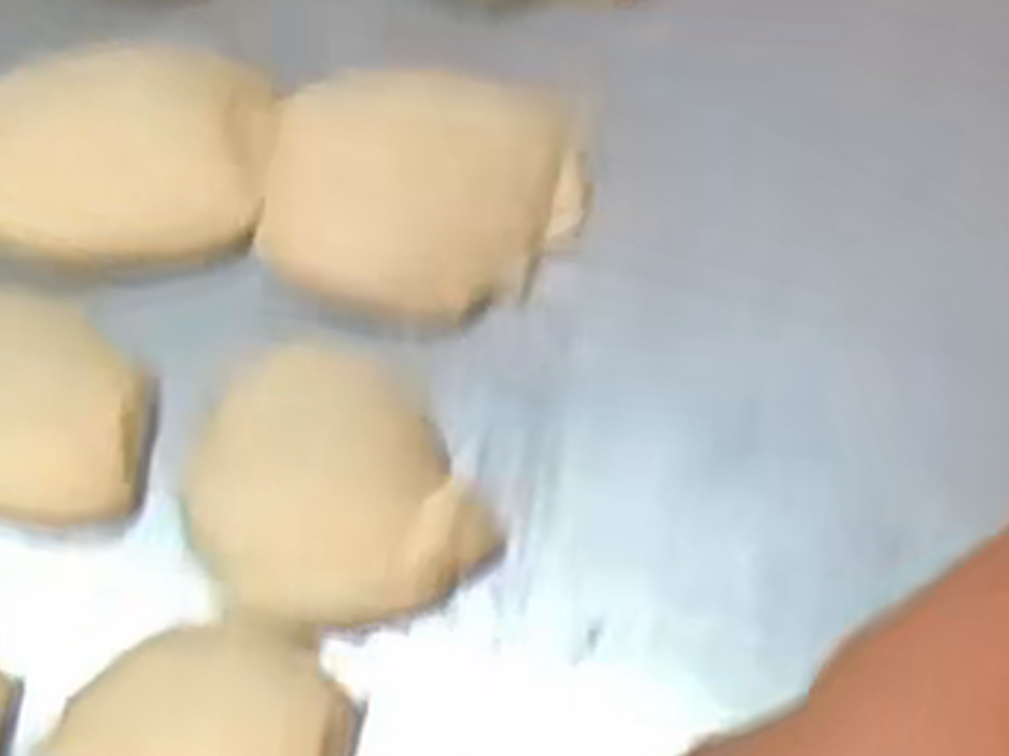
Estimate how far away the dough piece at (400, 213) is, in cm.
53.5
